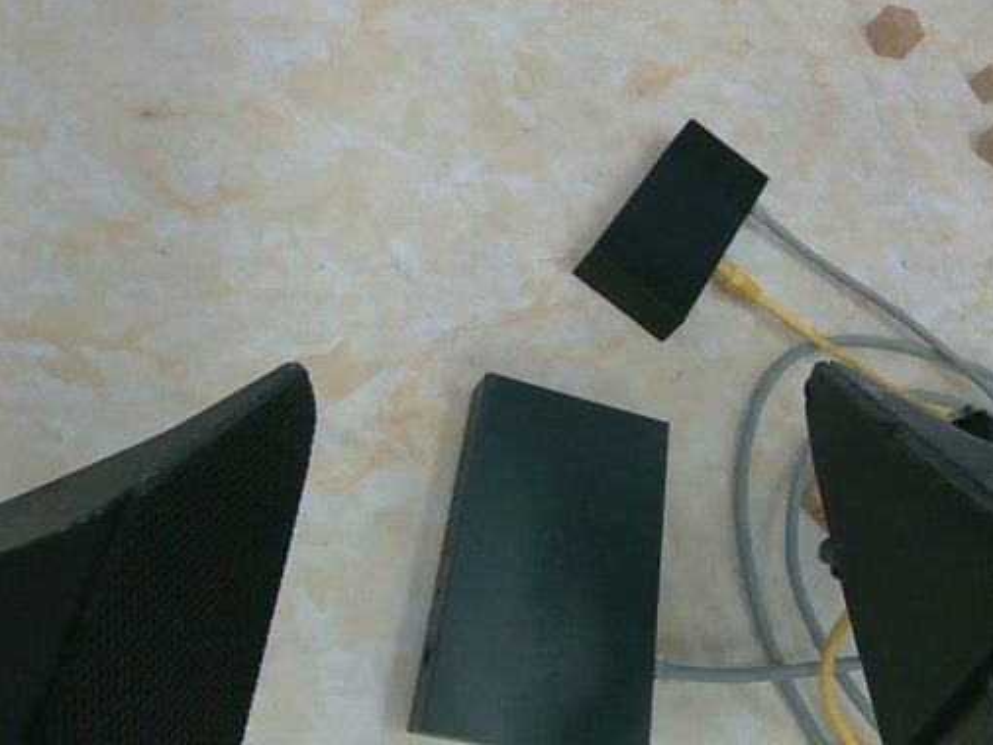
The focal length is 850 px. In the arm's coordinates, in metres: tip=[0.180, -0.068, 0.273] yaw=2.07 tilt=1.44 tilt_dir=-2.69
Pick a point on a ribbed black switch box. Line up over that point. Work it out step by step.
Ribbed black switch box: at (538, 655)
Where the gripper would land: (342, 628)
Error right in the picture ≈ 0.080 m
Error up in the picture ≈ -0.010 m
Picture right, in the arm's axes = (cos(yaw), sin(yaw)) = (cos(2.07), sin(2.07)) = (-0.479, 0.878)
Picture up, in the arm's axes = (-sin(yaw), cos(yaw)) = (-0.878, -0.479)
Move = error right × picture right + error up × picture up = 0.080 × (-0.479, 0.878) + (-0.010) × (-0.878, -0.479) = (-0.030, 0.075) m
New position = tip + move = (0.180, -0.068) + (-0.030, 0.075) = (0.150, 0.007) m
Length of the move = √((-0.030)² + 0.075²) = 0.081 m
Lined up before moving (within 0.02 m)? 0.081 ≥ 0.02, so no
